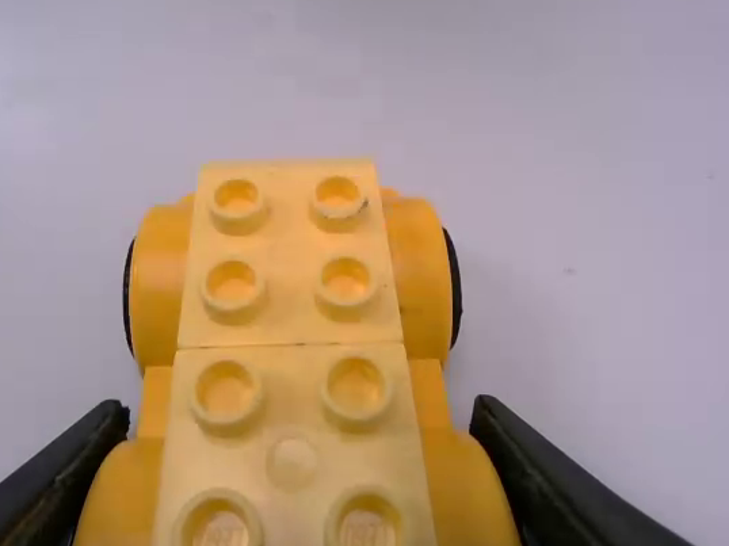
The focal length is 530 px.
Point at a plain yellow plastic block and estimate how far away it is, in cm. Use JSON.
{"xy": [293, 449], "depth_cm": 6.5}
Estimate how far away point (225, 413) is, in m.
0.068
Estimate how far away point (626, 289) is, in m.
0.124
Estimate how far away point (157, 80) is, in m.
0.179
